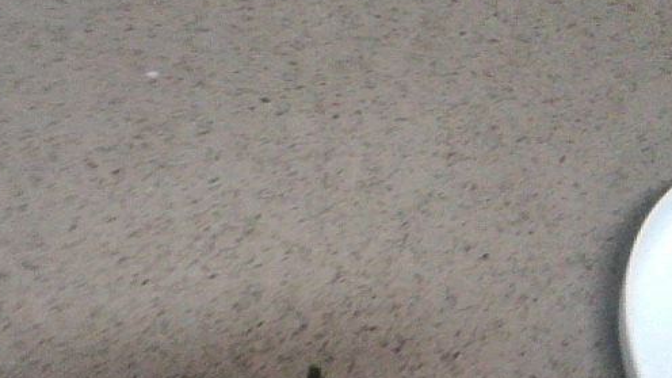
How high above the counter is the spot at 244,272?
about 0.000 meters
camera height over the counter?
about 0.237 meters
